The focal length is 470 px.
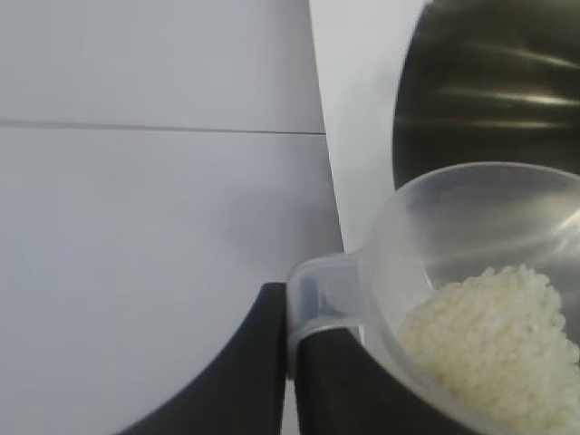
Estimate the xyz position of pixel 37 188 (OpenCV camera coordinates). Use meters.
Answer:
(-0.220, -0.015, 0.403)

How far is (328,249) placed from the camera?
51.9cm

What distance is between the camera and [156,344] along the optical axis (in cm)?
41.6

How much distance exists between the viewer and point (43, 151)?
411 mm

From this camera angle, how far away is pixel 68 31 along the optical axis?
1.450 ft

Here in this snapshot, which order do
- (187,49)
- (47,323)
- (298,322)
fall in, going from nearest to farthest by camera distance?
(298,322) < (47,323) < (187,49)

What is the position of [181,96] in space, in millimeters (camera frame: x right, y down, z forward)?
(-117, -112, 482)

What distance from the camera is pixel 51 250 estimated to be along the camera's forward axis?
39.7 cm

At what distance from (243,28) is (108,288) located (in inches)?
12.50

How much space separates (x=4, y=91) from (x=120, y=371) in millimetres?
261

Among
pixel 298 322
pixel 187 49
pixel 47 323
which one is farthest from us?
pixel 187 49

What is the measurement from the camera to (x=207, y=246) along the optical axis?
0.458 m

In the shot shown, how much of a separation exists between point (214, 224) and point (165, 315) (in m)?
0.098

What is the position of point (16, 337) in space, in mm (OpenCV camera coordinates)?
(-221, 105, 373)

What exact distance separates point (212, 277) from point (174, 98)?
0.186 meters

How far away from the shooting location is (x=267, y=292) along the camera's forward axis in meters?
0.112

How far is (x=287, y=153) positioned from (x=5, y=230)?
27.8cm

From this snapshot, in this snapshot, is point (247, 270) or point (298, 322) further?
point (247, 270)

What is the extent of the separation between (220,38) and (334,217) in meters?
0.235

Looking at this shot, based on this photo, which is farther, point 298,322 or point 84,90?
point 84,90

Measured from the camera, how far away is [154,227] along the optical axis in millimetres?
440

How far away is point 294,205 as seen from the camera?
0.514m
